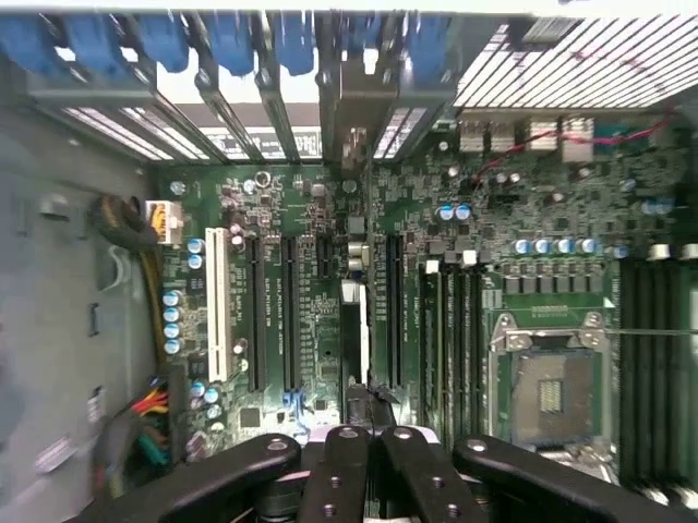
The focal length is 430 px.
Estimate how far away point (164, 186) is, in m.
0.25
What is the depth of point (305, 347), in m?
0.25
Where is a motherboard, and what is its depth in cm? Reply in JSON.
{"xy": [447, 278], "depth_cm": 25.3}
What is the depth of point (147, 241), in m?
0.20
